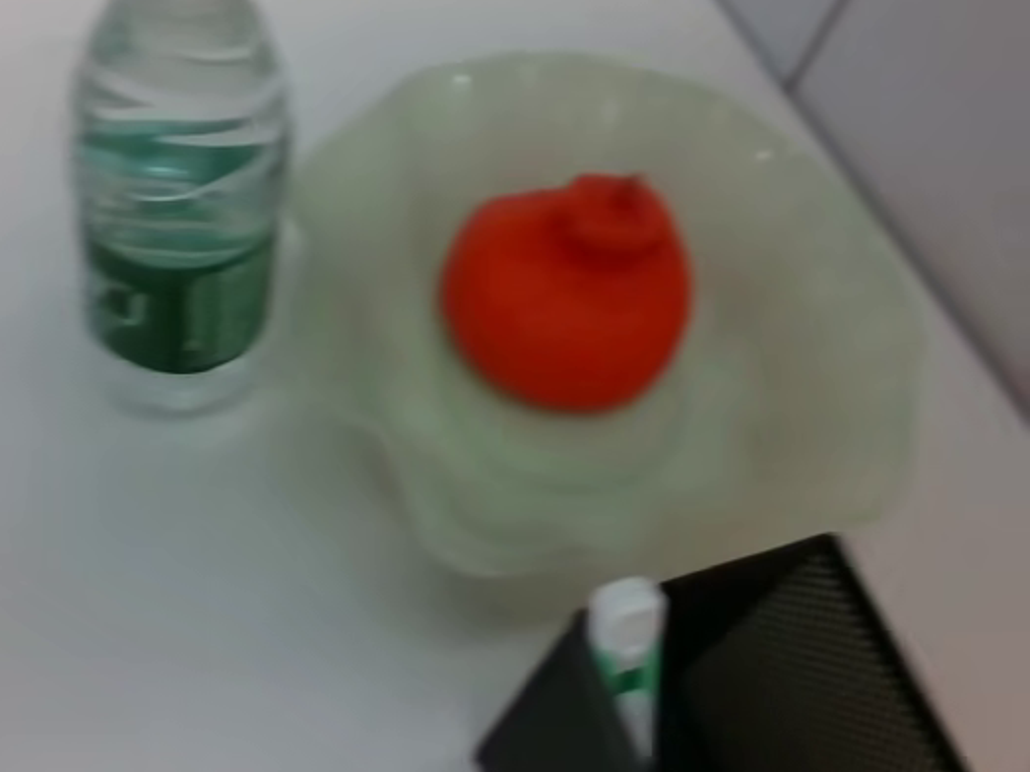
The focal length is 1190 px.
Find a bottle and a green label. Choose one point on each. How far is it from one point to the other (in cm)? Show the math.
Bottle: at (184, 123), depth ≈ 30.4 cm
Green label: at (184, 320), depth ≈ 35.8 cm
Offset in the image plane ≈ 4.7 cm
Depth offset = 35.8 − 30.4 = 5.4 cm
Straight-line distance = √(offset in the image plane² + depth offset²) = √(4.7² + 5.4²) = 7.2 cm
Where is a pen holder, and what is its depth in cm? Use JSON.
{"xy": [804, 765], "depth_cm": 32.3}
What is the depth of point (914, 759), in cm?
28.2
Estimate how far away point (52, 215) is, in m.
0.444
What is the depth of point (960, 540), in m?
0.435
